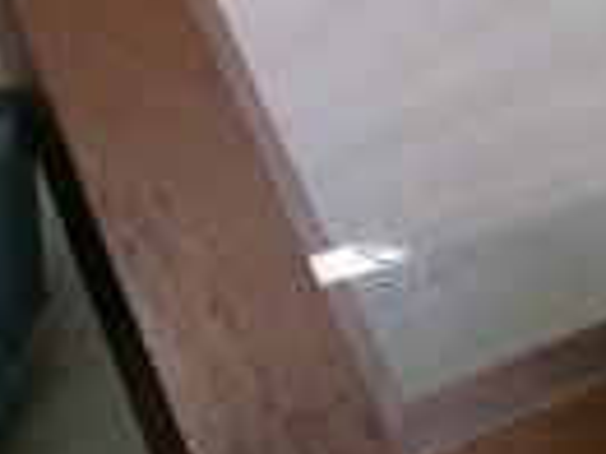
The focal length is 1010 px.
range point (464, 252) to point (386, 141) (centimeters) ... 2
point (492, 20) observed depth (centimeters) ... 17
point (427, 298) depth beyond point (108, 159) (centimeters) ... 6
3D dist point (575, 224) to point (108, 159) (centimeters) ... 10
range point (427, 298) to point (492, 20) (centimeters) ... 5
